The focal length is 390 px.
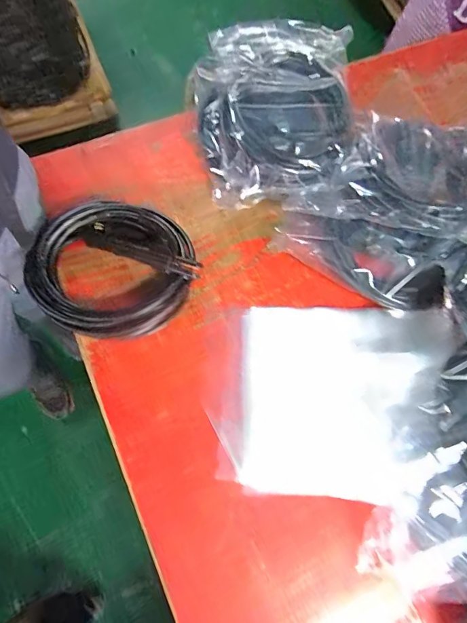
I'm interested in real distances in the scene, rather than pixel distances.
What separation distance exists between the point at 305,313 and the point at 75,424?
41.26 inches

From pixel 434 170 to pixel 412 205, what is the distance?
84 millimetres

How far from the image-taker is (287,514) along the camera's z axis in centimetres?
57.8

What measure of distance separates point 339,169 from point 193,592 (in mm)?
661

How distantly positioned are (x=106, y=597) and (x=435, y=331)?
4.211ft

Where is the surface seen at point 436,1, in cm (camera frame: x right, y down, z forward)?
(46.0, -70.4, 89.5)

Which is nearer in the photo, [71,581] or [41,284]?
[41,284]

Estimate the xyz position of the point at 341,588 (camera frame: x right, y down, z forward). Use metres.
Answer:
(0.155, 0.396, 0.563)

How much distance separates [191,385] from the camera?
24.33 inches

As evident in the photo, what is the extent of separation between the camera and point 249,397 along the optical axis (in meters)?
0.63

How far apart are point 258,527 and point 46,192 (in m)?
0.65

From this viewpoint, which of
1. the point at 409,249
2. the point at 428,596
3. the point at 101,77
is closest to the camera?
the point at 428,596

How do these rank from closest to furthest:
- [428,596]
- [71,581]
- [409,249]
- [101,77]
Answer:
[428,596], [409,249], [71,581], [101,77]

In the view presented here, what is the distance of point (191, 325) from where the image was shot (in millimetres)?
647

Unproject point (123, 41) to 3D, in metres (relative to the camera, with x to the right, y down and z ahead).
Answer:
(-0.495, -1.211, 1.769)

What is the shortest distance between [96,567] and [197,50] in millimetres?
2144

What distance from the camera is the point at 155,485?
1.891ft

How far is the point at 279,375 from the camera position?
25.34 inches

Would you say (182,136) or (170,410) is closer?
(170,410)

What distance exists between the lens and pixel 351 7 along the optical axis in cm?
193.1

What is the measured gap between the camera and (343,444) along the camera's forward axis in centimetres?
59.8

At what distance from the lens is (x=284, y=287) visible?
0.68 metres

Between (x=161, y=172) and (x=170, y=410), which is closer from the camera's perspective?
(x=170, y=410)
